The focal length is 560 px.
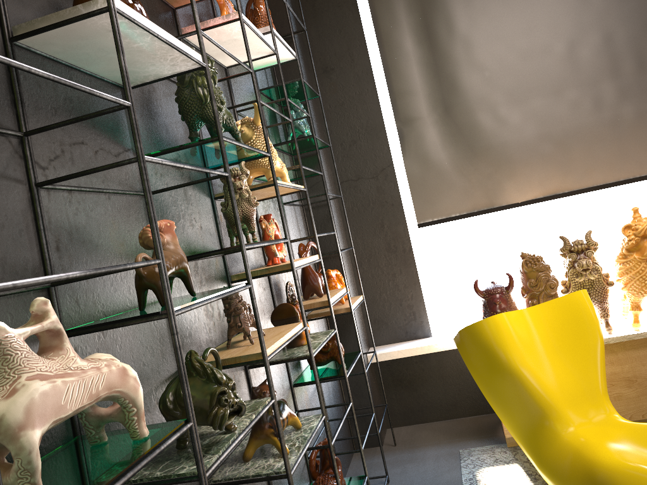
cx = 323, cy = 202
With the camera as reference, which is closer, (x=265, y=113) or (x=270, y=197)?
(x=270, y=197)

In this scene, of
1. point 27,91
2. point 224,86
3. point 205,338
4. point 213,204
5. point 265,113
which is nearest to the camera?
point 27,91

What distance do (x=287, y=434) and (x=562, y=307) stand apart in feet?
4.47

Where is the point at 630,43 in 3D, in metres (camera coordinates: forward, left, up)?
(3.60, -1.97, 1.02)

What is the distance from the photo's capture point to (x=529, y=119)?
3.69m

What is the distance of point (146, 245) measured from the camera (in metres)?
1.47

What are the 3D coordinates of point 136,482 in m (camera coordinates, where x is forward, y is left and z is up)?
(1.18, 0.39, -0.59)

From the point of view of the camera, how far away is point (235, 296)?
71.8 inches

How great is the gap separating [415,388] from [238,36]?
262 centimetres

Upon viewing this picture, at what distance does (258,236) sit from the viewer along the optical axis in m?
2.66

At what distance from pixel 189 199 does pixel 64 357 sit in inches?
43.0

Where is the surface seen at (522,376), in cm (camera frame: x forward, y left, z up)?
(231, -82, -72)

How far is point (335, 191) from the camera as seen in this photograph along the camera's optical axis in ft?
13.0

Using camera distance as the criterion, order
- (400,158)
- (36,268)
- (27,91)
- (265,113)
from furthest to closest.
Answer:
(400,158) → (265,113) → (27,91) → (36,268)

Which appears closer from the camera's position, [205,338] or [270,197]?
[205,338]

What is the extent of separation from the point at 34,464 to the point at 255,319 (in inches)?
33.9

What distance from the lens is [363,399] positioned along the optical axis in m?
3.58

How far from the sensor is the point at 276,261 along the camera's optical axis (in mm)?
2335

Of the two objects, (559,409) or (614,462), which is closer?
(614,462)

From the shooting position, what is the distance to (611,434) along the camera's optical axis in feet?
7.20

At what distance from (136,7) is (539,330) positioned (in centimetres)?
206

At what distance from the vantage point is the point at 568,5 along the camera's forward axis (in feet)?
12.1

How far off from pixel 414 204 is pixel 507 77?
1.04 metres
